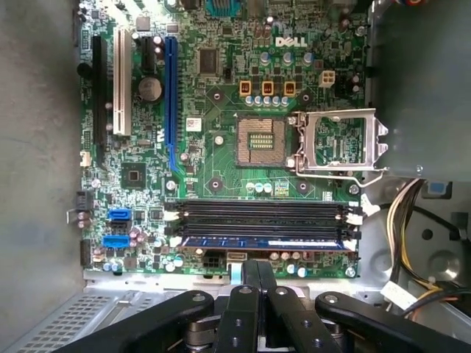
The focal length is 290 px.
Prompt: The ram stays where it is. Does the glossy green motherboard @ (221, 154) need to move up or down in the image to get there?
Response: down

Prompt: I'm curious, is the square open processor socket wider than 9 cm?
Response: no

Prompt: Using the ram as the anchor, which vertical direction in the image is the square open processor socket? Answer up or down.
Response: up

